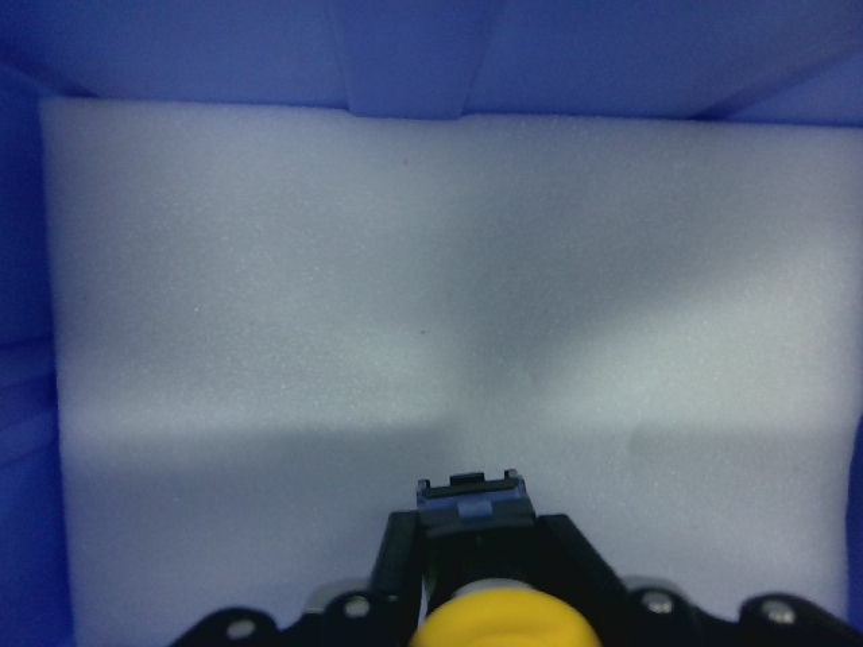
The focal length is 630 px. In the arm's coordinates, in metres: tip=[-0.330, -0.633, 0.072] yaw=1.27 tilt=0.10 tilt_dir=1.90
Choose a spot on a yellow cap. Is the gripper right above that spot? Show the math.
Yellow cap: pixel (499, 616)
Where the gripper would land: (460, 494)
Gap right in the image ≈ -0.004 m
Gap up in the image ≈ 0.009 m (as if seen from straight overhead; perspective puts the point's pixel below the landing spot)
Image right, in the arm's axes = (cos(yaw), sin(yaw)) = (cos(1.27), sin(1.27)) = (0.296, 0.955)
Image up, in the arm's axes = (-sin(yaw), cos(yaw)) = (-0.955, 0.296)
Move = gap right × image right + gap up × image up = -0.004 × (0.296, 0.955) + 0.009 × (-0.955, 0.296) = (-0.010, -0.001) m
Target = tip + move = (-0.330, -0.633) + (-0.010, -0.001) = (-0.340, -0.634) m
Length of the move = √((-0.010)² + (-0.001)²) = 0.010 m
Lined up (within 0.02 m)? 0.010 < 0.02, so yes
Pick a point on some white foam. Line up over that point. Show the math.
White foam: pixel (321, 309)
Where the gripper would land: (460, 494)
Gap right in the image ≈ -0.042 m
Gap up in the image ≈ 0.062 m
Image right, in the arm's axes = (cos(yaw), sin(yaw)) = (cos(1.27), sin(1.27)) = (0.296, 0.955)
Image up, in the arm's axes = (-sin(yaw), cos(yaw)) = (-0.955, 0.296)
Move = gap right × image right + gap up × image up = -0.042 × (0.296, 0.955) + 0.062 × (-0.955, 0.296) = (-0.072, -0.022) m
Target = tip + move = (-0.330, -0.633) + (-0.072, -0.022) = (-0.402, -0.655) m
Length of the move = √((-0.072)² + (-0.022)²) = 0.075 m
Lined up before moving (within 0.02 m)? 0.075 ≥ 0.02, so no
